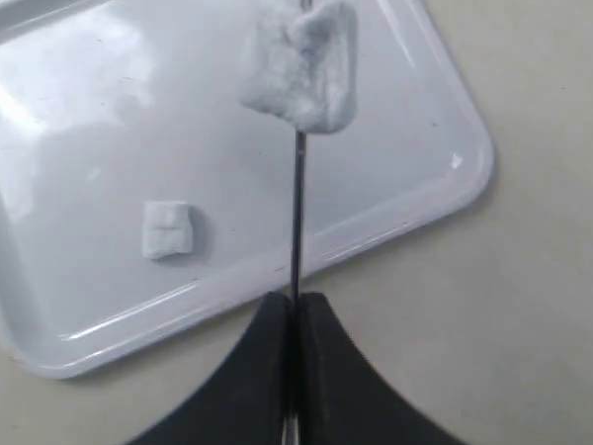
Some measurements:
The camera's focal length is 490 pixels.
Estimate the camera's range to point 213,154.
approx. 25.4 cm

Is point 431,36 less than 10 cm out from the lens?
nope

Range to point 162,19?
approx. 26.1 cm

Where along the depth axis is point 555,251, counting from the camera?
approx. 24.7 cm

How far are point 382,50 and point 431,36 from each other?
approx. 2.6 cm

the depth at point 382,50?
approx. 25.8 cm

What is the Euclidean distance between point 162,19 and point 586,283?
approx. 25.8 cm

